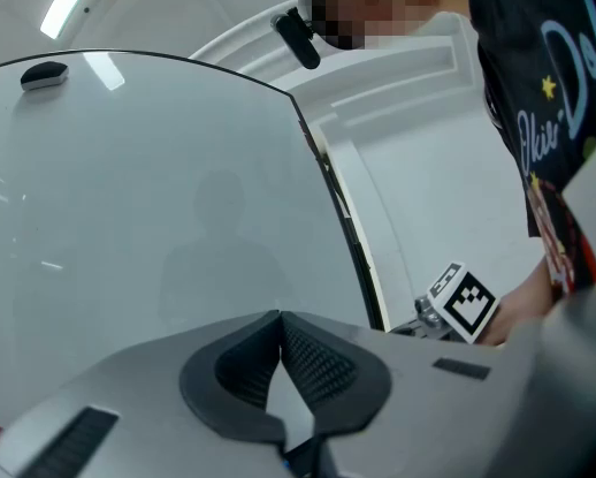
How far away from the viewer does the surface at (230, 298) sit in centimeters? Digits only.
21.6
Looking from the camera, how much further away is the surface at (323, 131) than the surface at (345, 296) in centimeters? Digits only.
43.8
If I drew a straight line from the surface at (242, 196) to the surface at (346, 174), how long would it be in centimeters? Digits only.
58.7
